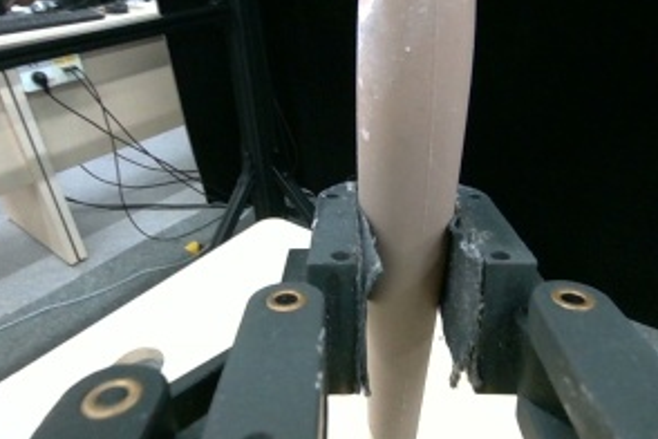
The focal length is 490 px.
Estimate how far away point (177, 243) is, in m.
1.767
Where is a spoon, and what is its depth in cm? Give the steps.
Pixel: (412, 144)
Edge pixels: (358, 185), (455, 189)
Span in pixels = √((455 − 358)² + (189 − 185)²) = 97 px
Real span ≈ 1.8 cm
Distance = focal length × real span ÷ span in pixels = 490 × 1.8 ÷ 97 = 9.1 cm
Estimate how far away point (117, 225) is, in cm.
190.4
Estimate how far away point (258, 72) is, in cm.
138.8
